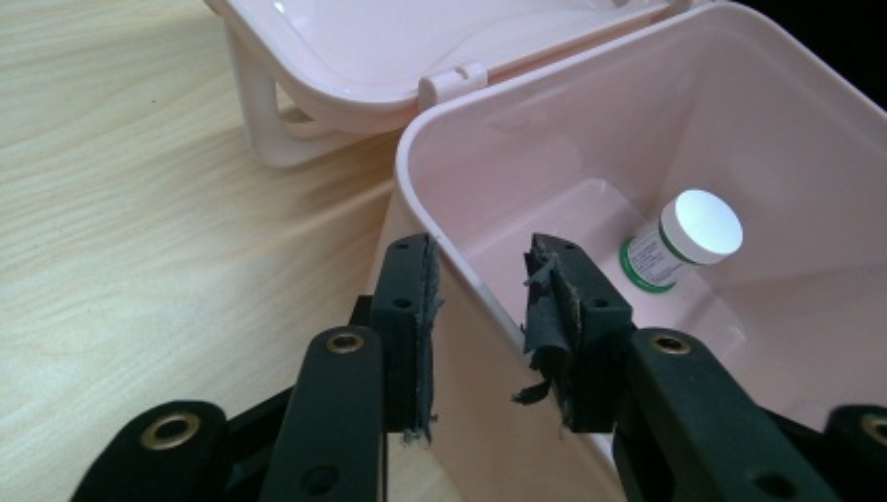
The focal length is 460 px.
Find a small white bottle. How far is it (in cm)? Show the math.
Position in the image: (693, 235)
Edge pixels: (634, 281), (727, 206)
Size in pixels = √((727 - 634)² + (281 - 206)²) = 119 px
Physical size ≈ 6.4 cm
Distance = focal length × physical size / size in pixels = 460 × 6.4 / 119 = 24.7 cm
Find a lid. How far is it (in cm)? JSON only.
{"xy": [350, 51], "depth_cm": 18.1}
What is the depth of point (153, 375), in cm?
18.6
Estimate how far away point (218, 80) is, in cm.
26.8
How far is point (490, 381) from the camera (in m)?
0.099
